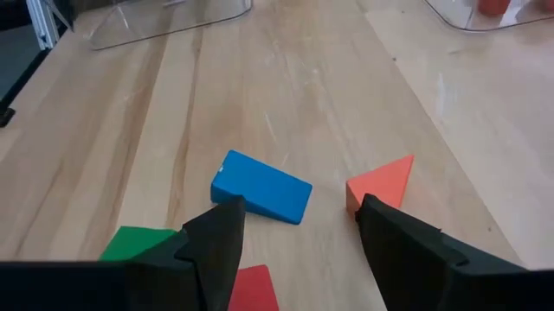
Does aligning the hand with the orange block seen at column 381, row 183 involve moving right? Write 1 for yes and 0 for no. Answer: 1
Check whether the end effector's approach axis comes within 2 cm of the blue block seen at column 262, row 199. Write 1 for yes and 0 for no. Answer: 0
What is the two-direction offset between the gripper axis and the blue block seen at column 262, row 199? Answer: left: 2.0 cm, then down: 2.9 cm
